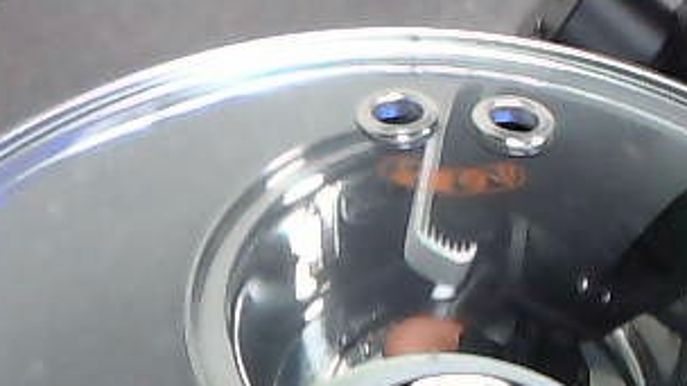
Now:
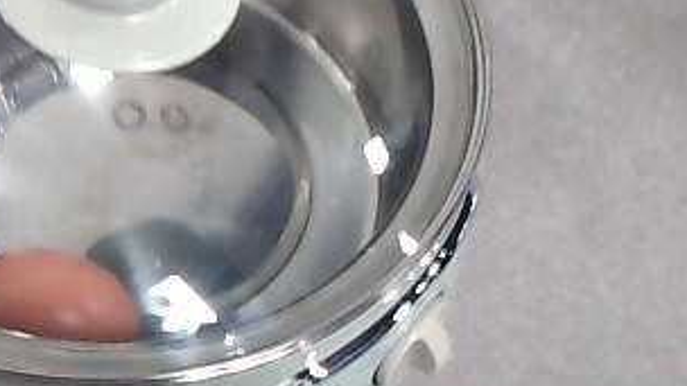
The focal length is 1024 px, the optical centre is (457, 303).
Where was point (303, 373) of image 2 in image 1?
out of view
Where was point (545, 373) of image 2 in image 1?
out of view
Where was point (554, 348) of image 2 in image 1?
out of view
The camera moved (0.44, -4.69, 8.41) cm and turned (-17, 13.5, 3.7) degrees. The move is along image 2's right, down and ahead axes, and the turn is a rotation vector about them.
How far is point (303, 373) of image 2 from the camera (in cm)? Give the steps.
Same point in image 1: out of view, so can't triangulate
Depth by eye: about 32.0 cm
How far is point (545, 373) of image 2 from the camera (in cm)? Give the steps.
Same point in image 1: out of view, so can't triangulate
Depth by eye: about 47.1 cm
